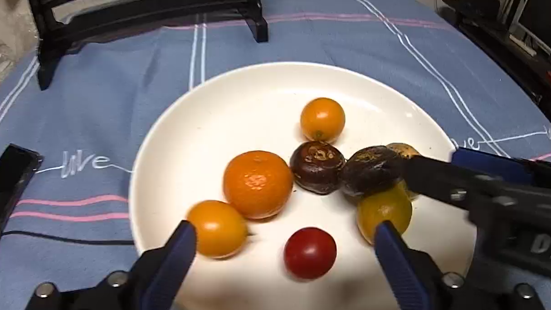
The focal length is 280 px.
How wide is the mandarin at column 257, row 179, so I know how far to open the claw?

Probably around 4.4 cm.

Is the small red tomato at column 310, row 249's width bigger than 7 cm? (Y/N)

N

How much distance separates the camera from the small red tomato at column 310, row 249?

That's 15.0 cm.

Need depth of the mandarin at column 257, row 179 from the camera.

Close to 16.8 cm.

